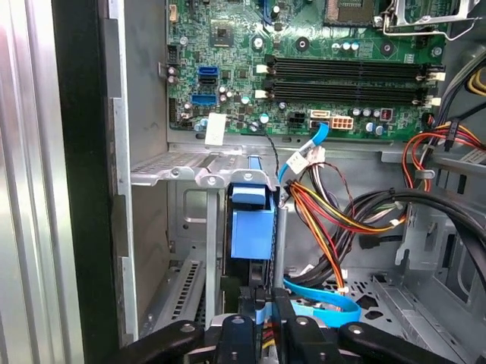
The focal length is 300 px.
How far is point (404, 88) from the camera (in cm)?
26.9
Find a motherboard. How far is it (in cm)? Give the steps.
Pixel: (284, 66)
Endpoints: (167, 64), (442, 71)
Apparent size = sqrt((442 - 167)^2 + (71 - 64)^2) = 275 px
Real size ≈ 23.9 cm
Depth = focal length * real size / apparent size = 300 * 23.9 / 275 = 26.1 cm
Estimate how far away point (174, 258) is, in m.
0.329
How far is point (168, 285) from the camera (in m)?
0.275
